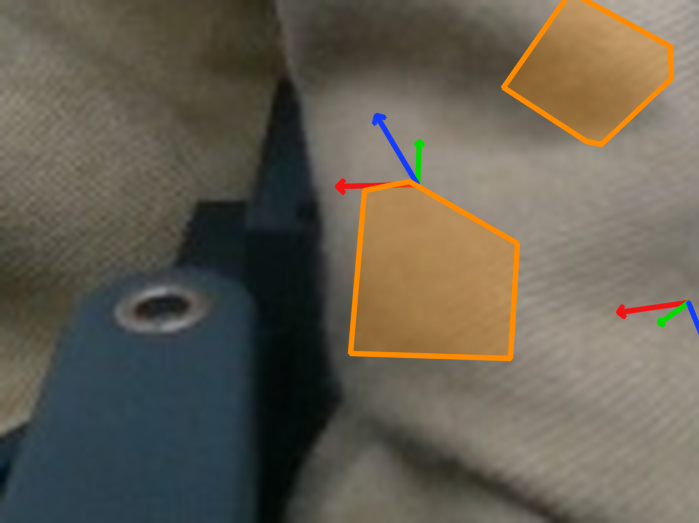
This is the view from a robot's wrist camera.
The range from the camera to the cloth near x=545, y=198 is 0.071m.
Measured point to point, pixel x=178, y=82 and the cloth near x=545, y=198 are 0.070m apart.
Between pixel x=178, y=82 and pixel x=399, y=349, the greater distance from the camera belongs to pixel x=178, y=82.
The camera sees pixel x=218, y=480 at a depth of 0.063m.
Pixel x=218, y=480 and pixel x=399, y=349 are 0.015m apart.
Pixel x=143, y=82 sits 0.130m from the camera.
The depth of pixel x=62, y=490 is 0.062m.
